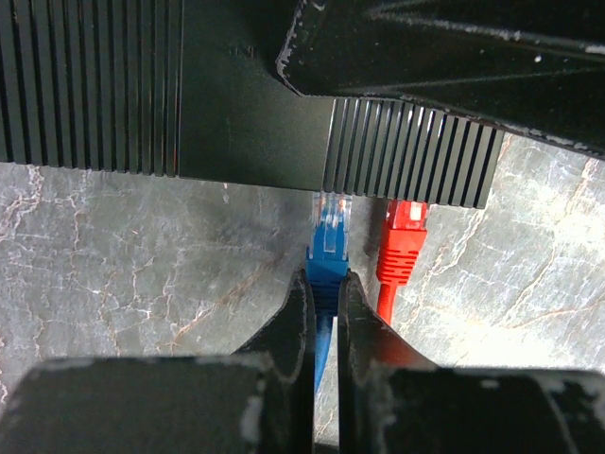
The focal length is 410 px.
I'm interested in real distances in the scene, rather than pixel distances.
Query: Distance between the spot at pixel (537, 423) and the spot at pixel (60, 311) please
Tell me briefly.
Result: They're about 0.156 meters apart.
Query: how far apart the spot at pixel (527, 196) and the spot at pixel (281, 141)
Tell me briefly.
Result: 0.101 meters
Query: Give the depth of the spot at pixel (537, 423) relative to the camera. Tell me briefly.
Result: That's 0.029 meters.
